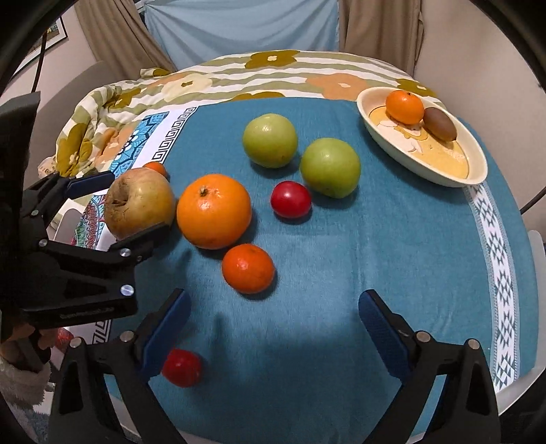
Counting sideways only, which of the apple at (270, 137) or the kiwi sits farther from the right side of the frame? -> the apple
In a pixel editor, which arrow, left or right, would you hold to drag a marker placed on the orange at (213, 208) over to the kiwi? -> right
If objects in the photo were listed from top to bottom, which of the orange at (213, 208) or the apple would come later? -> the orange
